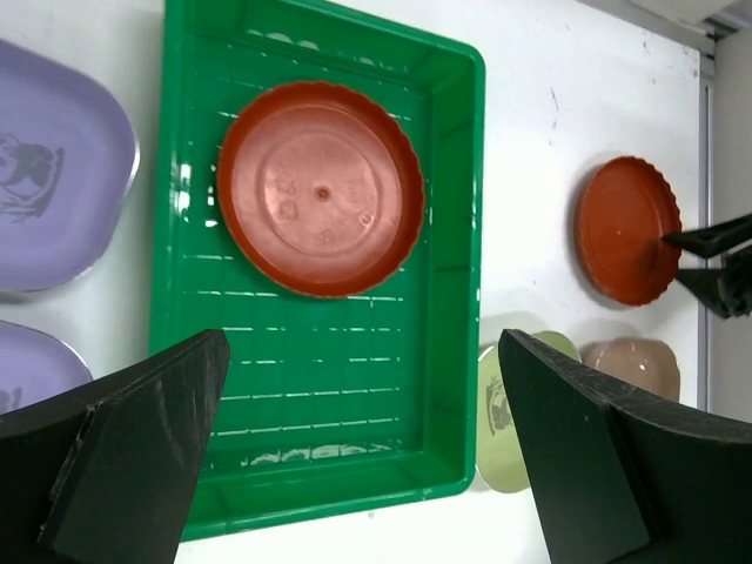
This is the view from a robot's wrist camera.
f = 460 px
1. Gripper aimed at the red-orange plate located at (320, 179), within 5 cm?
No.
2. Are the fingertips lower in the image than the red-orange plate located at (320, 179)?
Yes.
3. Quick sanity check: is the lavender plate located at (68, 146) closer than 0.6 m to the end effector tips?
Yes.
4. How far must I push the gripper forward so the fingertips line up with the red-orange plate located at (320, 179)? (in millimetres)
229
